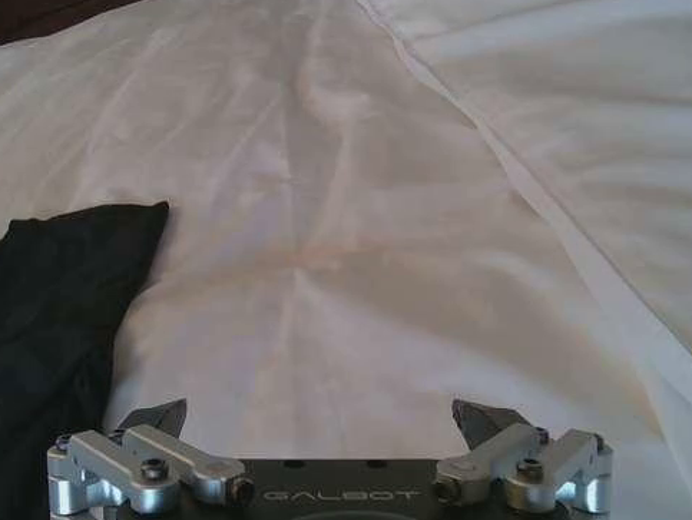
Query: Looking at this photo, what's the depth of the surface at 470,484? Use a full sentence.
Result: The range from the camera to the surface at 470,484 is 0.124 m.
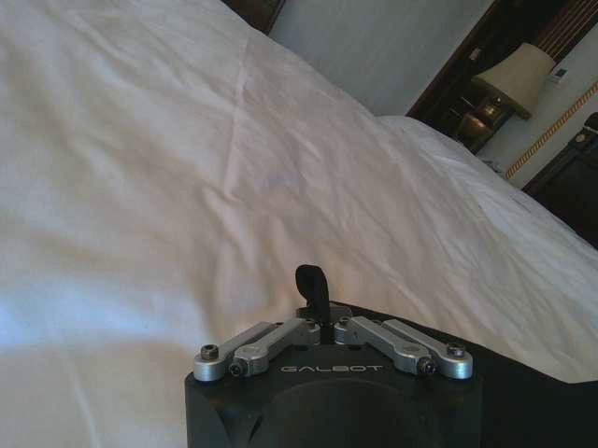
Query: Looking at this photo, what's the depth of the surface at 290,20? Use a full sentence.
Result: The range from the camera to the surface at 290,20 is 3.026 m.
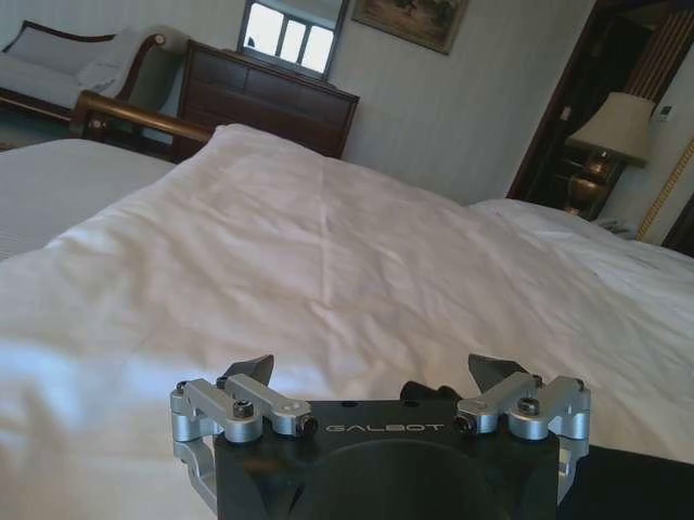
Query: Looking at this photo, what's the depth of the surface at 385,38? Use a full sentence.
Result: The range from the camera to the surface at 385,38 is 3.227 m.
